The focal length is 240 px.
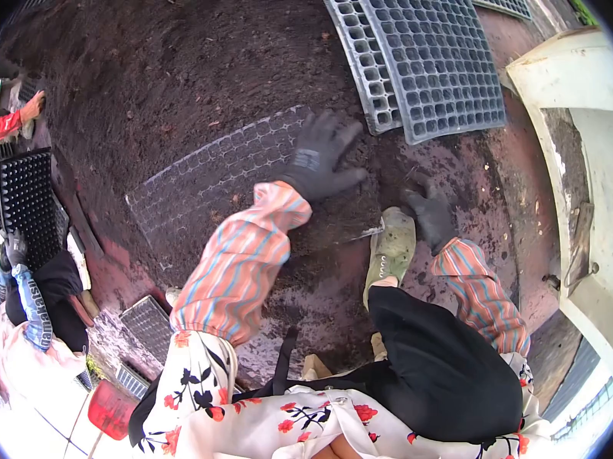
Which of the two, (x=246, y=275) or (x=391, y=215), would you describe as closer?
(x=246, y=275)

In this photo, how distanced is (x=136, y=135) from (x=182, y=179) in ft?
0.59

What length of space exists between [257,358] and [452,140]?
77.1 cm

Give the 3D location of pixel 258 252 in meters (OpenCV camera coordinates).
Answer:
(-0.062, 0.031, 0.306)

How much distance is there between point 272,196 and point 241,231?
6.3 cm

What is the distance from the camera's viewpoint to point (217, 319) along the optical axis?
9.30 inches

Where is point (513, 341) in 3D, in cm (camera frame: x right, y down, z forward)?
(28.3, 15.0, 20.1)

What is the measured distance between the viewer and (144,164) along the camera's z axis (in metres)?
0.43

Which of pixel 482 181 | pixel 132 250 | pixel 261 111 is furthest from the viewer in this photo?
pixel 132 250

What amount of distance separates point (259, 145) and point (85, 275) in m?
0.85

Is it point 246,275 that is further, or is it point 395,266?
point 395,266

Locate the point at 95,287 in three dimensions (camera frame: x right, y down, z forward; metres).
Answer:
(-0.818, 0.221, 0.628)

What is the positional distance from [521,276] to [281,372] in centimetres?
70.0

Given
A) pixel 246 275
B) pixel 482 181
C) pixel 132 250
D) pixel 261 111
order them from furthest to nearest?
1. pixel 132 250
2. pixel 482 181
3. pixel 261 111
4. pixel 246 275

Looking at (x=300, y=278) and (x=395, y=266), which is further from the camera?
(x=300, y=278)

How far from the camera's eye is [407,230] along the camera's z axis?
43.3 centimetres

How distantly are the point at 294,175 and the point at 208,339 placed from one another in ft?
0.84

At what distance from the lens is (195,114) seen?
1.207ft

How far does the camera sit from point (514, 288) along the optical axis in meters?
0.48

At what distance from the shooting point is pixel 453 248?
0.30 m

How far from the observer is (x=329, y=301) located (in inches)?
21.65

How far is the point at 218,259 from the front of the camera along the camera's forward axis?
27.0 cm

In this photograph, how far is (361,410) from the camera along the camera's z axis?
18.9 centimetres
